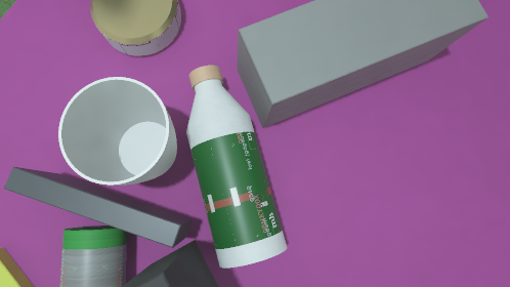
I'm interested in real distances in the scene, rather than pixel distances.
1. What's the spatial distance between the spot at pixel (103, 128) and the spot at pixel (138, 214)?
9 cm
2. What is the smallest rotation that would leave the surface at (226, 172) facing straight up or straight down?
7 deg
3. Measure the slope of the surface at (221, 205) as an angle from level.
30 deg
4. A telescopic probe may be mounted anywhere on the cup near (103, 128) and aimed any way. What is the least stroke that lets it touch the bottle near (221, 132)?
1 cm
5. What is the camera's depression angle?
80 deg
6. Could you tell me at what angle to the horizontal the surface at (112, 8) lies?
0 deg
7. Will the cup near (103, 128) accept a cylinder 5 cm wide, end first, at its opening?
yes
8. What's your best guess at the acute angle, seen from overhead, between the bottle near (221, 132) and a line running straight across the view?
74 deg
